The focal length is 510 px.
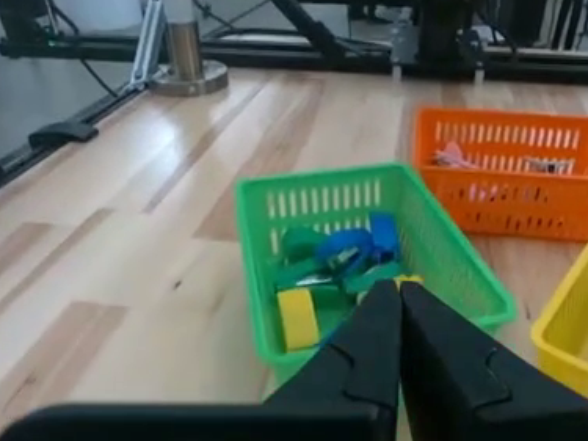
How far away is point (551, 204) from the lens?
322 mm

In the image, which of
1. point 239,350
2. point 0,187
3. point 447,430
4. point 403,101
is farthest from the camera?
point 403,101

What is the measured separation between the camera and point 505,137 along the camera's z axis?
404 millimetres

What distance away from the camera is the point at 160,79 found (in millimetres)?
640

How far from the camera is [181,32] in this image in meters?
0.613

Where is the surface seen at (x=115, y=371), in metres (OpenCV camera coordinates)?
(-0.091, 0.078, 0.274)

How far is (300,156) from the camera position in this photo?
1.564ft

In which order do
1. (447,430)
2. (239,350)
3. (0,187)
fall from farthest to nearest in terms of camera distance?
(0,187), (239,350), (447,430)

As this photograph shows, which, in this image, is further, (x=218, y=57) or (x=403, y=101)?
(x=218, y=57)

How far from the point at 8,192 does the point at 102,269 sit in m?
0.155

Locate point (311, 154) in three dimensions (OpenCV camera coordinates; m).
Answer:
(0.017, -0.062, 0.479)

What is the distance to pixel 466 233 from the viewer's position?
0.357 m

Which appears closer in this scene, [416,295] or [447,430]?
[447,430]

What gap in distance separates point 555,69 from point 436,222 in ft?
1.575

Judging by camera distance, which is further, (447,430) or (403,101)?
(403,101)

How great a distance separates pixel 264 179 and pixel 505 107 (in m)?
0.373

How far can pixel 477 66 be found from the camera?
62.7 centimetres

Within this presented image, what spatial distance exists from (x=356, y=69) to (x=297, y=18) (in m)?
0.103

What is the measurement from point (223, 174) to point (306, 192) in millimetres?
145

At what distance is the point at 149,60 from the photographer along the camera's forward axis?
0.649m

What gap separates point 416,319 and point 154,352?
22.8 cm

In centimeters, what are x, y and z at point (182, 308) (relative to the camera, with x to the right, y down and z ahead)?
(-6.5, 5.2, 31.1)

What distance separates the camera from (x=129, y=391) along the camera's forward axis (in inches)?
10.31
